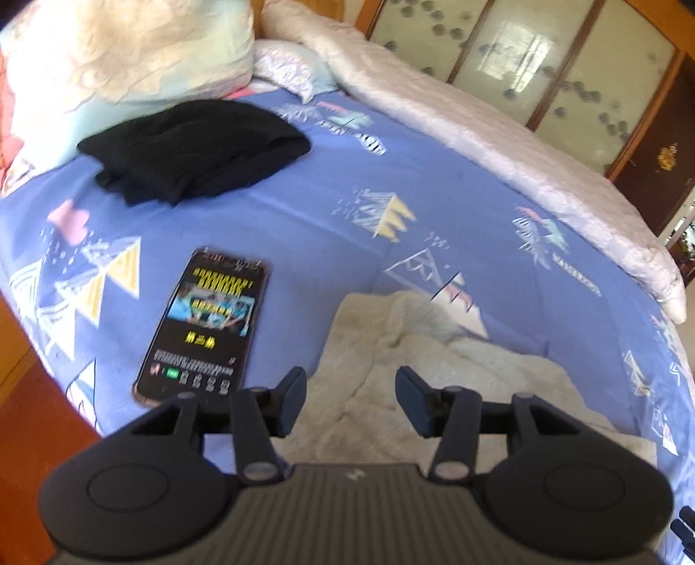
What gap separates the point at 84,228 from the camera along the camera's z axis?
24.5 centimetres

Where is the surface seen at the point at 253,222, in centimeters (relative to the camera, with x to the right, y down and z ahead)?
(-11.6, -8.9, 34.5)

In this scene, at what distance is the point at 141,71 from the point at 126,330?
0.431 m

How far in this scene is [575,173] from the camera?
1.047 metres

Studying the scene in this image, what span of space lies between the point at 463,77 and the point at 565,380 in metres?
2.135

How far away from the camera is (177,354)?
20.7 cm

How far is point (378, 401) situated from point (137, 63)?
0.575 m

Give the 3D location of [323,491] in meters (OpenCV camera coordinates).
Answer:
(-0.006, 0.036, 0.054)

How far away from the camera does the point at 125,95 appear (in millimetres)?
319

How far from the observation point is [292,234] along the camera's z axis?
1.164ft

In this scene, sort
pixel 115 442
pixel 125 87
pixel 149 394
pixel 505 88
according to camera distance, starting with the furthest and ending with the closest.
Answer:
pixel 505 88, pixel 125 87, pixel 149 394, pixel 115 442

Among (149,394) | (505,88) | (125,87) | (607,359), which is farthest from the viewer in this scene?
(505,88)

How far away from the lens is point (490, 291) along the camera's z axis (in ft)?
1.395

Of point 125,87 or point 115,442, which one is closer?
point 115,442

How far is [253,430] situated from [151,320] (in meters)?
0.204

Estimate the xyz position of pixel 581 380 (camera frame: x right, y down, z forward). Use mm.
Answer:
(324, 113, 375)

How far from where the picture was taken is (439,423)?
0.103 meters

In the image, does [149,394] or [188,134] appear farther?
[188,134]

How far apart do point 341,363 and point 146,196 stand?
0.919 feet

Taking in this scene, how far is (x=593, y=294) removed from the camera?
0.581 m

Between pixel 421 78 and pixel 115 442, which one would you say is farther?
pixel 421 78

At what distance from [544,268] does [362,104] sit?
691 millimetres

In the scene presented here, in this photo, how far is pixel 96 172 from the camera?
11.61 inches
